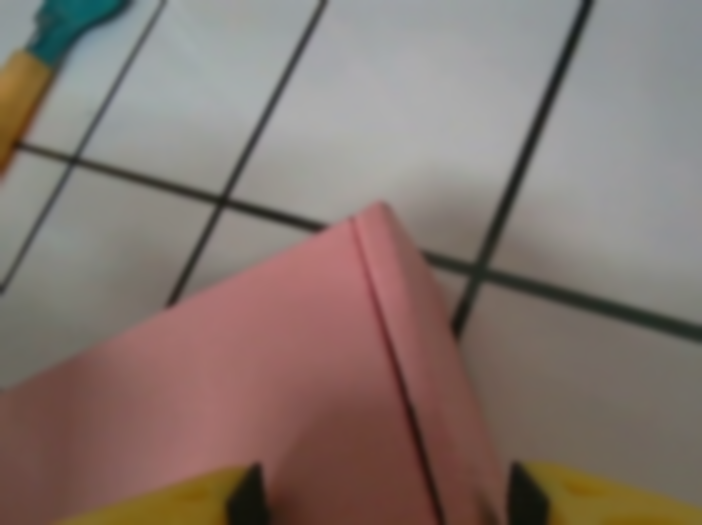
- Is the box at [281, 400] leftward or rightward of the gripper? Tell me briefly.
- I'd say left.
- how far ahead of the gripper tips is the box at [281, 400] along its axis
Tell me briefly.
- Approx. 0.7 inches.
